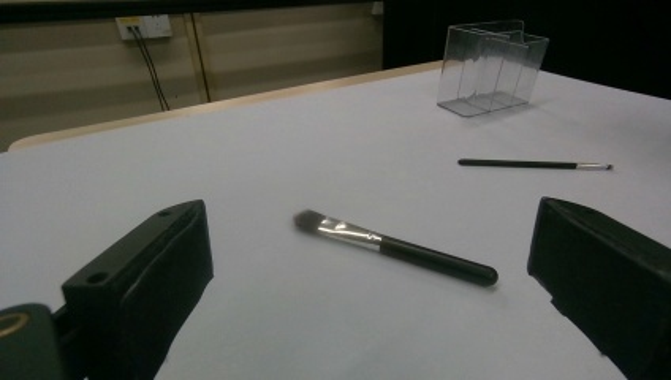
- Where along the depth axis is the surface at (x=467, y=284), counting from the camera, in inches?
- Depth: 8.5 inches.
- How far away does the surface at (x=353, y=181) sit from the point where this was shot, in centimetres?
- Estimated at 31.4 centimetres.
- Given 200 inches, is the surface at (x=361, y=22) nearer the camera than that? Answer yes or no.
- yes
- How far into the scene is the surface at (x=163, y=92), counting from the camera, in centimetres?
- Depth: 137.4 centimetres.
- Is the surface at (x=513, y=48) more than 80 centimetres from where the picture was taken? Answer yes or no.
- no
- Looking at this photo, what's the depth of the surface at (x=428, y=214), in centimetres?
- 27.5 centimetres or so.
